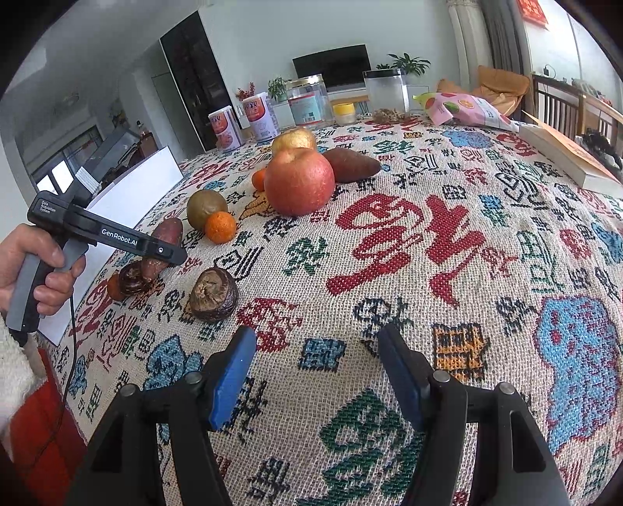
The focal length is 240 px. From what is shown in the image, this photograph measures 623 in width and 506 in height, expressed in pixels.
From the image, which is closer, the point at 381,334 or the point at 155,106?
the point at 381,334

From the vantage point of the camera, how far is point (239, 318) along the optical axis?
0.518ft

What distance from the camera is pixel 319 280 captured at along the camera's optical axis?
0.16m

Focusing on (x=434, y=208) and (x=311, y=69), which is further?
(x=311, y=69)

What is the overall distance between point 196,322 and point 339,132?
0.41 metres

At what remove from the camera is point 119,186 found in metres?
0.34

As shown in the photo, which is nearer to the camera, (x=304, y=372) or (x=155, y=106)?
(x=304, y=372)

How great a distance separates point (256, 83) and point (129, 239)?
328.5 cm

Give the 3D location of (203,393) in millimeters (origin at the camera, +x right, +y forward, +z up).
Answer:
(-38, 67, -43)

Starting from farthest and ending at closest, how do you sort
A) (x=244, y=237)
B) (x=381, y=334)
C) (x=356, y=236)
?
(x=244, y=237) → (x=356, y=236) → (x=381, y=334)

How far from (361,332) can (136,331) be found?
200 millimetres

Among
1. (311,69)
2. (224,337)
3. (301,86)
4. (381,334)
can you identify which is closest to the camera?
(381,334)

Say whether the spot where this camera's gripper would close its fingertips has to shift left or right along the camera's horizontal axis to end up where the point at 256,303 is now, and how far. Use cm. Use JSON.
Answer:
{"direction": "left", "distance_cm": 4.2}

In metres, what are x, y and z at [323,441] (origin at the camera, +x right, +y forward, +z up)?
(0.004, 0.091, -0.082)

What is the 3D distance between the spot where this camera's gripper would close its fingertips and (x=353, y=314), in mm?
25

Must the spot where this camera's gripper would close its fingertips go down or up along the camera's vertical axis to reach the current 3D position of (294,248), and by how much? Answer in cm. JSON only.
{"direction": "up", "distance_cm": 5.2}

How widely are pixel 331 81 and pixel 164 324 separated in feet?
9.88

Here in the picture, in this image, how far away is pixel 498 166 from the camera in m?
0.21

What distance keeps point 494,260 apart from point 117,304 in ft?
1.24

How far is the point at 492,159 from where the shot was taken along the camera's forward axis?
225mm

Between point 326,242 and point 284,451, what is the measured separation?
14.8 cm

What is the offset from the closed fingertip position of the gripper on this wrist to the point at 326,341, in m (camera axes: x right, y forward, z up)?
(0.005, 0.001, -0.005)

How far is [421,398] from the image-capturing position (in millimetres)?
63

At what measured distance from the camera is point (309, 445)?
9.1 cm

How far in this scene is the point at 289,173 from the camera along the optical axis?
0.19m

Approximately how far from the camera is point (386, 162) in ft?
0.88

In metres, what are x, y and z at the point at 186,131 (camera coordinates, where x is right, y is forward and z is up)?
(-2.365, 3.431, 2.515)
